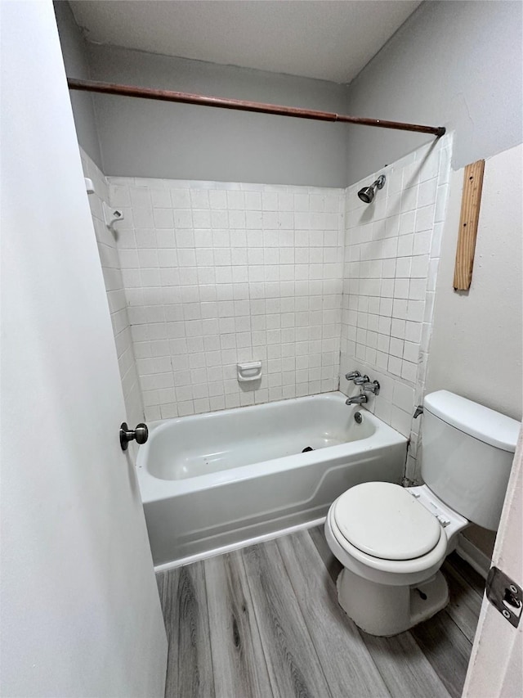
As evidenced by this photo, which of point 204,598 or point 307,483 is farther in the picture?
point 307,483

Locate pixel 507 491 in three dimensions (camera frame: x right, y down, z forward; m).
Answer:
(0.29, 0.17, 0.32)

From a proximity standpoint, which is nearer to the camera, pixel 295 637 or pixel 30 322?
pixel 30 322

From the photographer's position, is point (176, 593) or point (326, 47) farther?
point (326, 47)

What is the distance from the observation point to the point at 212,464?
1.87 m

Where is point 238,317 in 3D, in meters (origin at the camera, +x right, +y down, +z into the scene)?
(-0.16, -0.22, 1.88)

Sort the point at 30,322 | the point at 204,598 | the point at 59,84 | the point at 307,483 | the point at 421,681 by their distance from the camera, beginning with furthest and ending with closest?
the point at 307,483
the point at 204,598
the point at 421,681
the point at 59,84
the point at 30,322

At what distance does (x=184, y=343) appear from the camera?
1830mm

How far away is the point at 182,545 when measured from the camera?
131cm

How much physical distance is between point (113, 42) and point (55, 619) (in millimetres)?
2240

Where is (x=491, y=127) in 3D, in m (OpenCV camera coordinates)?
(0.86, -0.82, 1.02)

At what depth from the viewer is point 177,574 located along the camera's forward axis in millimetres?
1265

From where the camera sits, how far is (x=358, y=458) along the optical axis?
1481mm

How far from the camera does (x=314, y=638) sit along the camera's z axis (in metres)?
1.01

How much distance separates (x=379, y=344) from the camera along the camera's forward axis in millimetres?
1707

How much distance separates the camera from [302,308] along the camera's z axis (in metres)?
2.00

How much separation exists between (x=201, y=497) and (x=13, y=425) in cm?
111

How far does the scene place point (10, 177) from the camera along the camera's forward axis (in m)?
0.35

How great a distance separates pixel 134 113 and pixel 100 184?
47cm

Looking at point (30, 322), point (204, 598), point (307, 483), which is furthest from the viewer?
point (307, 483)

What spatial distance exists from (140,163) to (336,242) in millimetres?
1322

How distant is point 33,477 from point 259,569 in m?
1.29

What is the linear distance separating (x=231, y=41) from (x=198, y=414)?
2.14m
